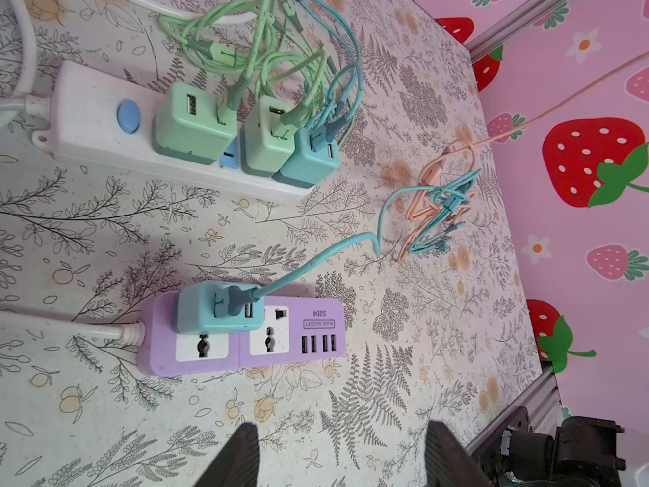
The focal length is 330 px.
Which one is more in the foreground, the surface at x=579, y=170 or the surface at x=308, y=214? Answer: The surface at x=308, y=214.
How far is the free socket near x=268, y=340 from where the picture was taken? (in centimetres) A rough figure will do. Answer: 25cm.
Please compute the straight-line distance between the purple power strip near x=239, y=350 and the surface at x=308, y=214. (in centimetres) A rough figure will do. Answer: 15cm.
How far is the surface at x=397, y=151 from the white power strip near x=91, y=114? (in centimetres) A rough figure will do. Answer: 36cm.
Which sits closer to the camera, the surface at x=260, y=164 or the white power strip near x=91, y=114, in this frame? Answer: The white power strip near x=91, y=114.
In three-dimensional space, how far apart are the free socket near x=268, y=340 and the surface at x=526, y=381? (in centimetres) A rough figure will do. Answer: 55cm.
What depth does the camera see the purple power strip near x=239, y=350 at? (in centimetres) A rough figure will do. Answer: 23cm.
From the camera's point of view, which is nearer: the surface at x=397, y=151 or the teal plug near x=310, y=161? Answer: The teal plug near x=310, y=161.
